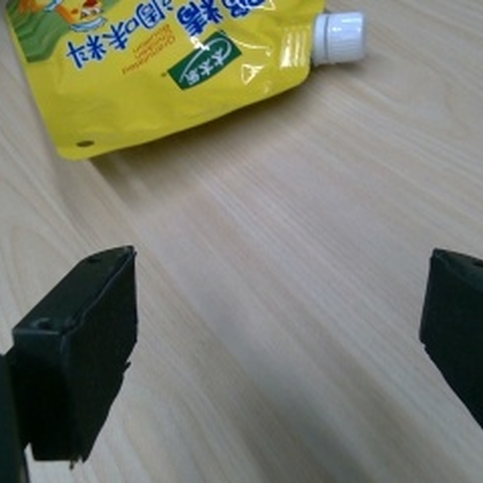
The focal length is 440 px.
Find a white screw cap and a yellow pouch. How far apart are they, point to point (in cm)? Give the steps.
White screw cap: at (339, 27), depth ~ 19.3 cm
Yellow pouch: at (143, 65), depth ~ 21.2 cm
Gap in the image plane ~ 9.1 cm
Depth gap = 21.2 - 19.3 = 1.9 cm
Straight-line distance = sqrt(gap in the image plane**2 + depth gap**2) = sqrt(9.1**2 + 1.9**2) = 9.3 cm
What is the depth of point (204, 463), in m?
0.124
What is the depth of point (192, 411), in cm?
13.2
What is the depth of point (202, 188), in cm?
17.9
